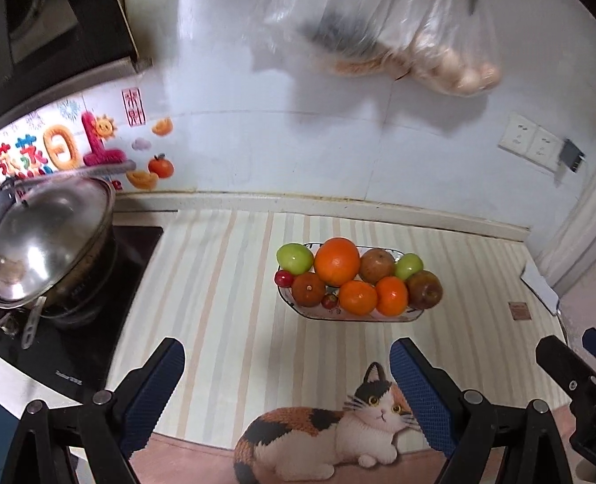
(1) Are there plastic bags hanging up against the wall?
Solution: Yes, there are.
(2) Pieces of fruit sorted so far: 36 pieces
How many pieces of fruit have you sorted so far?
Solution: I have sorted 36 pieces of fruit so far.
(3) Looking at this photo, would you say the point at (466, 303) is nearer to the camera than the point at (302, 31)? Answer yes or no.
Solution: No.
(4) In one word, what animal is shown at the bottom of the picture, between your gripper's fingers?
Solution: Cat
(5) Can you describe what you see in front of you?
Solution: I see a kitchen counter with a striped cover and a clear dish of mixed fruit in the middle. A lidded pan sits on a black cooktop to the left, and a cat-shaped picture or cutout is near the bottom. The light tiled wall behind has colorful stickers, hanging plastic bags and white power sockets.
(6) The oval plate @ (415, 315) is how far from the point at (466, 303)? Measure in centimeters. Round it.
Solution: About 15 cm.
